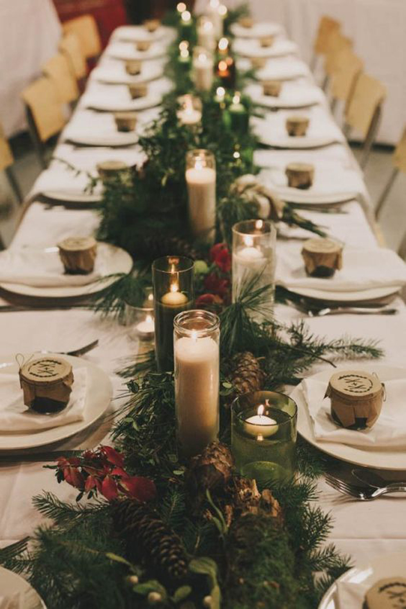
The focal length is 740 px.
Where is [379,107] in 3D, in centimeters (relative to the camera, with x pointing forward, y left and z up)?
(279, -66, 74)

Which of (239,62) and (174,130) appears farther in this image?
(239,62)

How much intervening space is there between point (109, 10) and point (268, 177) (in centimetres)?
460

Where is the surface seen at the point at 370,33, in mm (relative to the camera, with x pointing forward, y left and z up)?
(4754, -1074, 1740)

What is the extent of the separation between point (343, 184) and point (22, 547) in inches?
56.9

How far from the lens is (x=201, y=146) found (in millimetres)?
1806

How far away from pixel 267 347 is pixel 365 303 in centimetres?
34

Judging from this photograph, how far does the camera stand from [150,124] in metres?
2.58

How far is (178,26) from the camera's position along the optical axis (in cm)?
387

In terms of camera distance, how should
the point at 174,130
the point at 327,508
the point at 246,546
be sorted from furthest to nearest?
1. the point at 174,130
2. the point at 327,508
3. the point at 246,546

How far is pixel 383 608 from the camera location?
691 millimetres

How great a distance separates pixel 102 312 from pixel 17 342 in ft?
0.57

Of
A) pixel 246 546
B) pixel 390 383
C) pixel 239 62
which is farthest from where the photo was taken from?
pixel 239 62

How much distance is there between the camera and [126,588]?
2.37ft

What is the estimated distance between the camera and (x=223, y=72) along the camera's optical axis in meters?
2.75

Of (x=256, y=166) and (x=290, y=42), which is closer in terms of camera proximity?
(x=256, y=166)

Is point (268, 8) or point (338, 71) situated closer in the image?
point (338, 71)

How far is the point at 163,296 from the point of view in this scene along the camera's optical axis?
1109 mm

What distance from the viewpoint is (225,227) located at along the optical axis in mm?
1596

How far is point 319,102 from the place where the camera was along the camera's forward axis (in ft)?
9.29

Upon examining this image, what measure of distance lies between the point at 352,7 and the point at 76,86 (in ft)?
7.18

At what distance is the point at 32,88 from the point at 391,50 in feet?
8.78

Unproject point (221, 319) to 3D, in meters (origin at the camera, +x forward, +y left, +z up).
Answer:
(1.17, -0.03, -0.02)
